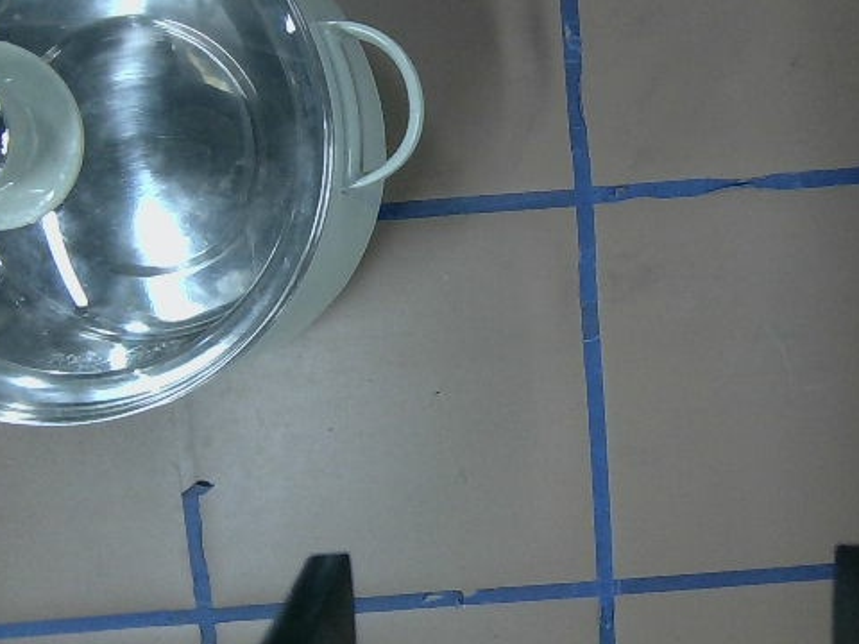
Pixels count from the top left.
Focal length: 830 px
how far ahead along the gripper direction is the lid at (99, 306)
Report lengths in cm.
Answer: ~26.9 cm
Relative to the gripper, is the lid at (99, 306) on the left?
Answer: yes
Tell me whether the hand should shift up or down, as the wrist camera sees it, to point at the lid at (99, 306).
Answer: up
